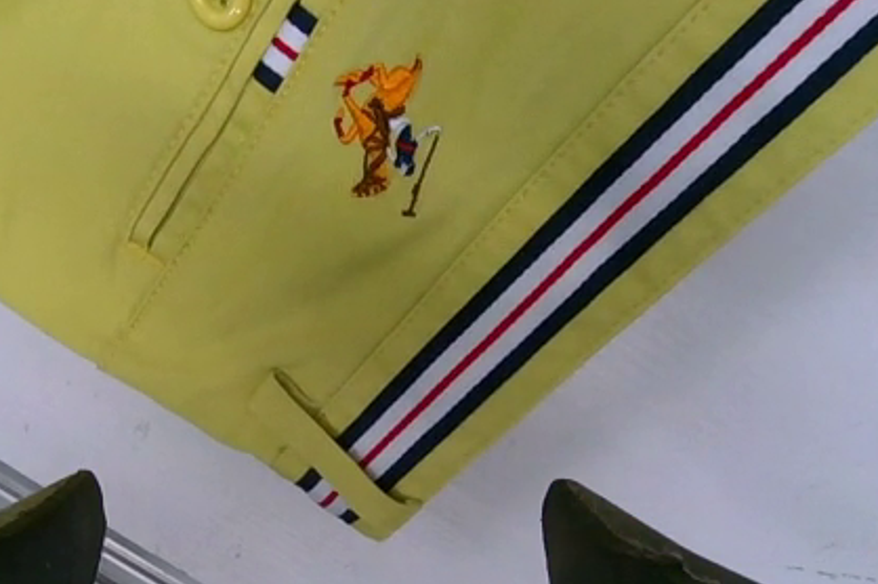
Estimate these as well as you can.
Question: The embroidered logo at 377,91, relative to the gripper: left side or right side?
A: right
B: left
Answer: A: right

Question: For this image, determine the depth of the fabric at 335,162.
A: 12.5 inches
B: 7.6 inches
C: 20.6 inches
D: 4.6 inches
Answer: B: 7.6 inches

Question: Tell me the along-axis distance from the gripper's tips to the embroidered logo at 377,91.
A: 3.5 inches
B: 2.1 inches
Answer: A: 3.5 inches

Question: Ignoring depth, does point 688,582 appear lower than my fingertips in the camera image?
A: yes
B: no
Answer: A: yes

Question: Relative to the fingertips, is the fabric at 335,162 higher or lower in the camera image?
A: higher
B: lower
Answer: A: higher

